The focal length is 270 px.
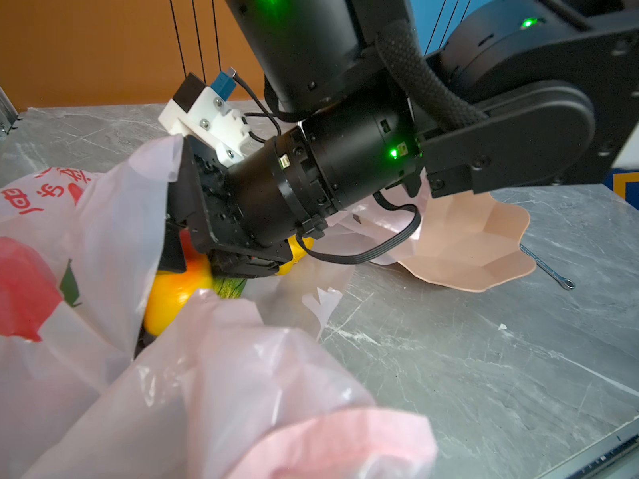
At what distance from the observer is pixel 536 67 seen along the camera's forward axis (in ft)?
0.330

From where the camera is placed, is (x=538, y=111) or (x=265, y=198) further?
(x=265, y=198)

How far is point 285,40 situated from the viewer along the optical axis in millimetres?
107

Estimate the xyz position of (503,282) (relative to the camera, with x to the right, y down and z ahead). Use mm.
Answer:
(223, 48, 337)

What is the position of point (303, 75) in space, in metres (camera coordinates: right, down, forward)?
(-0.007, -0.067, 0.115)

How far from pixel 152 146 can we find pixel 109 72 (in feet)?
1.826

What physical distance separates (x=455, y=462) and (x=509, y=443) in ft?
0.213

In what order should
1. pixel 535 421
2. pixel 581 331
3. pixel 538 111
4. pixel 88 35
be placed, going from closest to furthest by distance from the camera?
pixel 538 111 → pixel 535 421 → pixel 581 331 → pixel 88 35

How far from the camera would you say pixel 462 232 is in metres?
0.436

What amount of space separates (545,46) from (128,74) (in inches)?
26.18

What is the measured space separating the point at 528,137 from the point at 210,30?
2.007ft

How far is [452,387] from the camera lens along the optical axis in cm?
30.3

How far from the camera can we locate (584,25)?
9.7 cm

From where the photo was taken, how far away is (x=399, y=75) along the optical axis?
108 mm

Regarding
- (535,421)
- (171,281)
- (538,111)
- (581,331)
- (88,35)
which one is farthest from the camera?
(88,35)

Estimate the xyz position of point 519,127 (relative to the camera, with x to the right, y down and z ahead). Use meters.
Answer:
(0.075, -0.040, 0.104)

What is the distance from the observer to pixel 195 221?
0.130m

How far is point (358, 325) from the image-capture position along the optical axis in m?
0.326

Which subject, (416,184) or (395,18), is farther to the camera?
(416,184)

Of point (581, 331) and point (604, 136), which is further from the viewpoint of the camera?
point (581, 331)

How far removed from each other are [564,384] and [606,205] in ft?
1.441

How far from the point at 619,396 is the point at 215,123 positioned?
1.673 ft

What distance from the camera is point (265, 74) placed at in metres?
0.126
